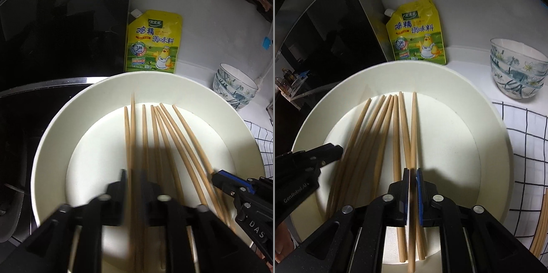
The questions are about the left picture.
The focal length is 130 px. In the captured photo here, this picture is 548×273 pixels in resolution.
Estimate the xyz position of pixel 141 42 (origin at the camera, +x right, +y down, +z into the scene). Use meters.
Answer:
(0.012, -0.211, 0.233)

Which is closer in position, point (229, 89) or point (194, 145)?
point (194, 145)

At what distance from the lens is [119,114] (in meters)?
0.192

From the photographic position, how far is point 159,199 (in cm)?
7.6

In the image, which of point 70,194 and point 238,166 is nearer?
point 70,194

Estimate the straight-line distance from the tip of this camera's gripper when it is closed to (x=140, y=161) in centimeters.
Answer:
3.4

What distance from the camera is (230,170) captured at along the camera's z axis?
0.169 metres

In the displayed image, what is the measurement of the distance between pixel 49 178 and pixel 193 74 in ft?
1.321

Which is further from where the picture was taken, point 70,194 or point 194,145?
point 194,145

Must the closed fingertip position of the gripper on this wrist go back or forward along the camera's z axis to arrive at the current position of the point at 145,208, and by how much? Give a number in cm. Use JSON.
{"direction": "back", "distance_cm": 5.6}

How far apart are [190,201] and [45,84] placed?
38.9 centimetres

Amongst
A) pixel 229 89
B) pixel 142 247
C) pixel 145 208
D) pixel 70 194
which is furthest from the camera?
pixel 229 89

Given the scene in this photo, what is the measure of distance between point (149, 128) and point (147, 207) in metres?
0.128

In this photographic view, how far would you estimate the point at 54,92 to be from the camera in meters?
0.242

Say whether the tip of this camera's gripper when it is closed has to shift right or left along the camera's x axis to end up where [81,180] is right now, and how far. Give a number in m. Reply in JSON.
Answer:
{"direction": "left", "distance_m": 0.064}

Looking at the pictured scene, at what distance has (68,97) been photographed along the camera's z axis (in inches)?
9.30

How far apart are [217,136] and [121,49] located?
240 millimetres

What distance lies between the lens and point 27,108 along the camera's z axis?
0.699 ft

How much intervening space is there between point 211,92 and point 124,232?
0.750ft

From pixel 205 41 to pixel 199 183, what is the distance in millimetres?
336

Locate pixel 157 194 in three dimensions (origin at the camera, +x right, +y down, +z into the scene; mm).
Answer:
(15, 41, 85)

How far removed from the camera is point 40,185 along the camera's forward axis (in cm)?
8.7

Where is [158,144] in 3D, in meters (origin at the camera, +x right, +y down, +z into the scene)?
(0.031, 0.011, 0.175)

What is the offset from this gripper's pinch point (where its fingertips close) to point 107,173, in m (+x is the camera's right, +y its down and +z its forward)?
(-0.032, 0.006, 0.020)

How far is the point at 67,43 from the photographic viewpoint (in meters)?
0.179

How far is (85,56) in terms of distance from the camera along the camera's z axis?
0.698ft

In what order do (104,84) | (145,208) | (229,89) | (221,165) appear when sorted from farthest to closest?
(229,89), (221,165), (104,84), (145,208)
